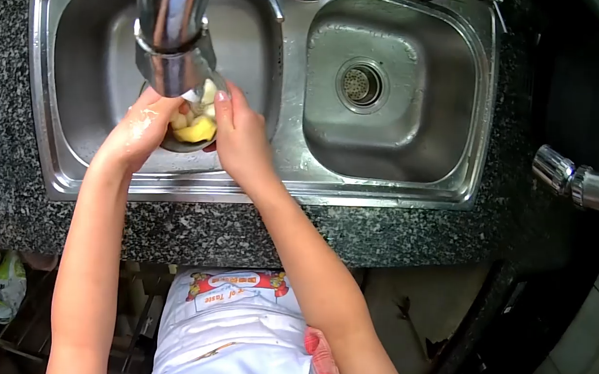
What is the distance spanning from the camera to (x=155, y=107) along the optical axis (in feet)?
0.859

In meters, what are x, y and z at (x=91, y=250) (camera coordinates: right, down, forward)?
(-0.196, 0.058, 0.231)

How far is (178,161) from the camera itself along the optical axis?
1.390 ft

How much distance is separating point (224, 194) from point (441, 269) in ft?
2.372

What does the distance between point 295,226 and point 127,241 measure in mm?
266

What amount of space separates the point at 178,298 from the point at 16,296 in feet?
2.802

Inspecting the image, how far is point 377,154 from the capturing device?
52.9 centimetres

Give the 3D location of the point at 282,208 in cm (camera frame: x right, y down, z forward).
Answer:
(-1.8, 2.3, 31.9)

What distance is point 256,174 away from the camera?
0.317 metres

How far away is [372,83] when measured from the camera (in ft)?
1.889

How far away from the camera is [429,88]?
1.747 ft

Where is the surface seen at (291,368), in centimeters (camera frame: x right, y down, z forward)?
(-0.1, 17.2, 25.0)

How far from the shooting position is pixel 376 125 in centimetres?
56.5

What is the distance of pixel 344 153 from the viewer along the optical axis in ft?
1.699

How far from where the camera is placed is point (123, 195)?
266 millimetres
